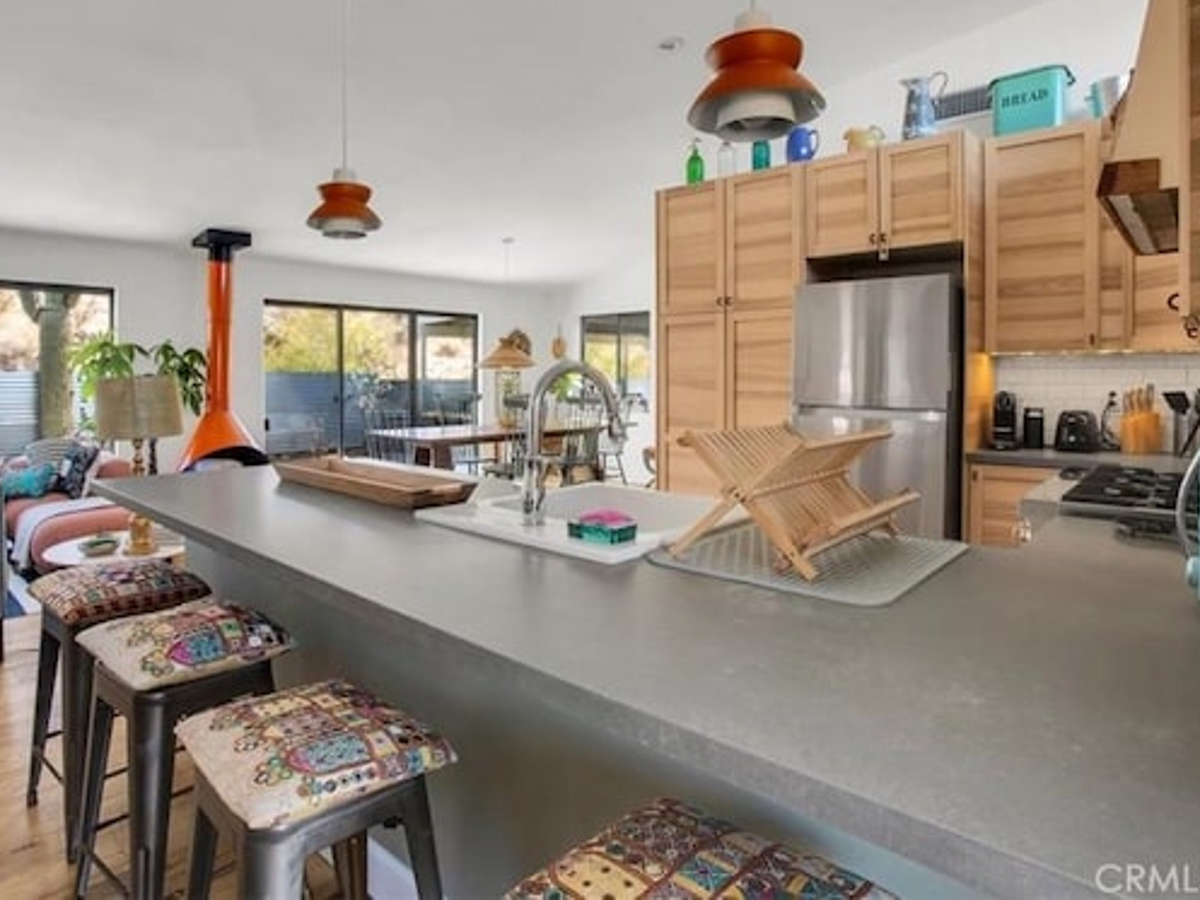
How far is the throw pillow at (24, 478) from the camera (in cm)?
510.5
